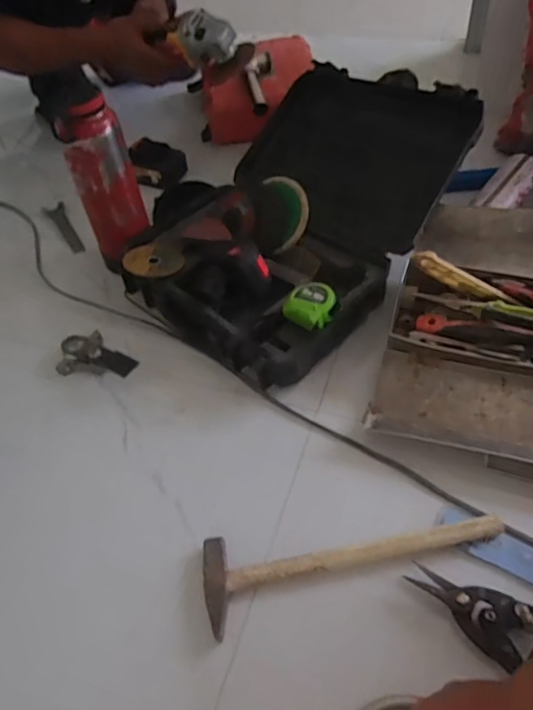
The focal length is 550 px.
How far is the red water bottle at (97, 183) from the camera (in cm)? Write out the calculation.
Opposite edges: (66, 111), (120, 272)
Actual size across the view ≈ 25.7 cm
Apparent size = √((120 − 66)² + (272 − 111)²) = 170 px
Depth = focal length × actual size / apparent size = 550 × 25.7 / 170 = 83.1 cm
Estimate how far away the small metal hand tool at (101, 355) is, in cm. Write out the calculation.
Opposite edges: (58, 362), (138, 365)
Actual size across the view ≈ 11.4 cm
Apparent size = √((138 − 58)² + (365 − 362)²) = 80 px
Depth = focal length × actual size / apparent size = 550 × 11.4 / 80 = 78.4 cm
